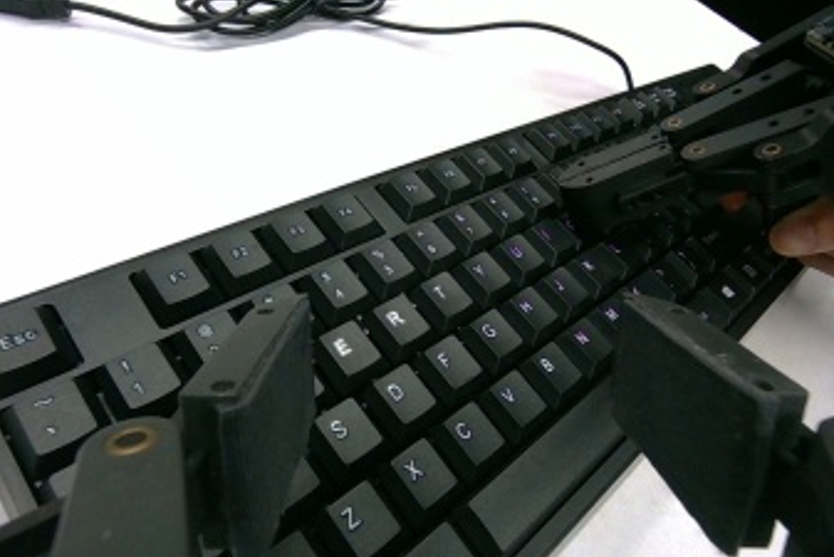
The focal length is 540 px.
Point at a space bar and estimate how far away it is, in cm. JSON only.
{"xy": [506, 511], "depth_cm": 13.5}
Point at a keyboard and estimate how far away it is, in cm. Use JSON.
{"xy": [468, 449], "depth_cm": 14.0}
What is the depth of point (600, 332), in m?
0.179
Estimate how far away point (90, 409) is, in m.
0.118
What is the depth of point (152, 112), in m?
0.207
